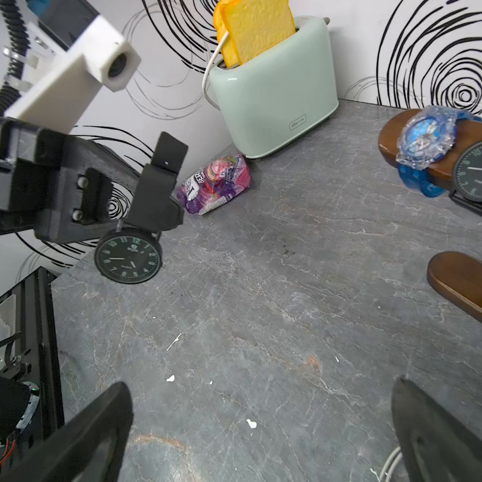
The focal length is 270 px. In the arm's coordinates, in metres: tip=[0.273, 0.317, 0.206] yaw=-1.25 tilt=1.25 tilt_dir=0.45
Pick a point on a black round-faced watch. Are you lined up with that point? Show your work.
Black round-faced watch: pixel (127, 258)
Spot straight below the gripper: (345, 467)
Offset right in the image ≈ -0.097 m
Offset up in the image ≈ 0.085 m
Image right, in the arm's axes = (cos(yaw), sin(yaw)) = (cos(-1.25), sin(-1.25)) = (0.315, -0.949)
Image up, in the arm's axes = (-sin(yaw), cos(yaw)) = (0.949, 0.315)
Move = offset right * image right + offset up * image up = -0.097 * (0.315, -0.949) + 0.085 * (0.949, 0.315) = (0.050, 0.119) m
Goal = tip + move = (0.273, 0.317) + (0.050, 0.119) = (0.323, 0.436) m
Length of the move = sqrt(0.050^2 + 0.119^2) = 0.129 m
Lined up (within 0.02 m)? 0.129 >= 0.02, so no
